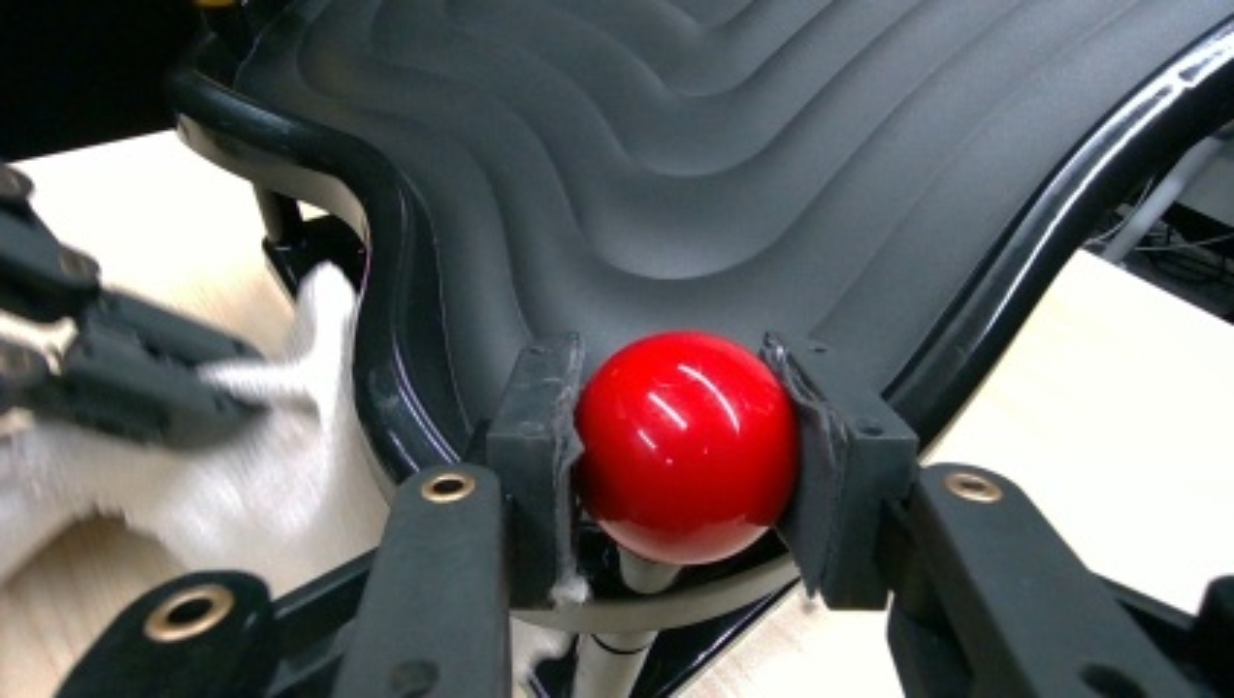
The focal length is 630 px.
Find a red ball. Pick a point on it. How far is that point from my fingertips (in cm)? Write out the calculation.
Where the fingertips would meet: at (666, 385), depth ≈ 11.2 cm
Red ball: at (685, 443), depth ≈ 7.8 cm
Forward = object depth - fingertip depth = 7.8 - 11.2 = -3.4 cm
Right of the fingertips ≈ 0.0 cm
Down from the fingertips ≈ 0.5 cm
Distance = √(forward² + right² + down²) = √((-3.4)² + 0.0² + 0.5²) = 3.4 cm
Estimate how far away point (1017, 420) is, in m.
0.292
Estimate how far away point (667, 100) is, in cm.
16.5
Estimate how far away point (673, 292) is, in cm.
14.3
